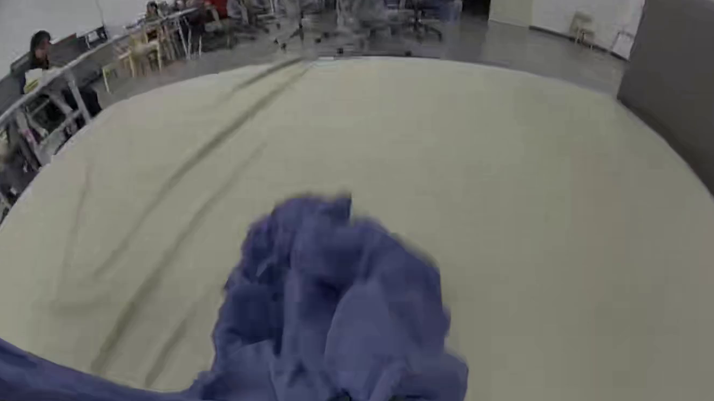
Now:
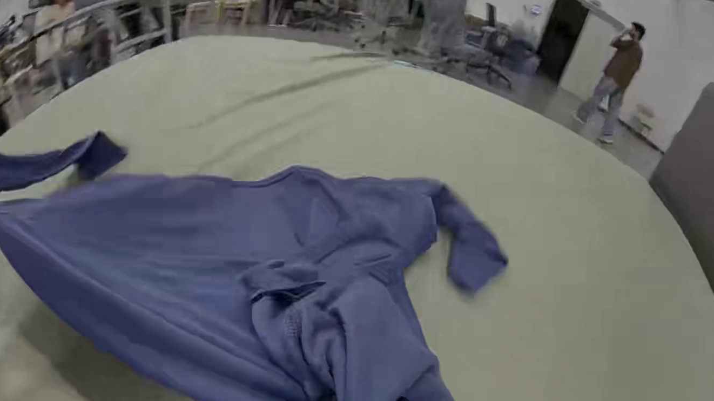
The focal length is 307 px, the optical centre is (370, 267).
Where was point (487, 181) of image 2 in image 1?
[439, 177]
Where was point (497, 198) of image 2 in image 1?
[456, 197]
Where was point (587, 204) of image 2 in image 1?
[562, 155]
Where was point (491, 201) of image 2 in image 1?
[449, 205]
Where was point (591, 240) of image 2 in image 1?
[579, 204]
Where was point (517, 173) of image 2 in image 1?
[473, 150]
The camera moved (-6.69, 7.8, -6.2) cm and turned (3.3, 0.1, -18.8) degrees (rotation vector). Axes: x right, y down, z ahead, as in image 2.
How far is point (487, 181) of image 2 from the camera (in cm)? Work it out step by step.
Match in image 1: (439, 177)
Lens distortion: too large to triangulate
Depth ≈ 46.5 cm
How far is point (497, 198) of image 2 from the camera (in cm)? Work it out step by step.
Match in image 1: (456, 197)
Lens distortion: too large to triangulate
Depth ≈ 43.7 cm
